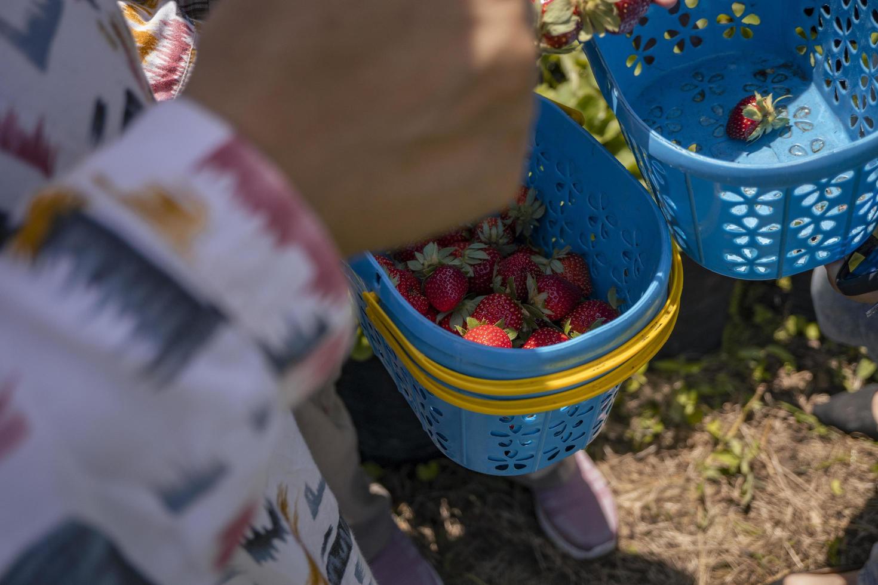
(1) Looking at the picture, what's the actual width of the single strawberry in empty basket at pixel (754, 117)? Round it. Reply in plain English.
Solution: Just about 3 cm.
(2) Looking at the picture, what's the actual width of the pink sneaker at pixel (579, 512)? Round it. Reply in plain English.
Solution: Just about 10 cm.
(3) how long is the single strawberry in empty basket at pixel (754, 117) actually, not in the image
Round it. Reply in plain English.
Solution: It's about 5 cm long.
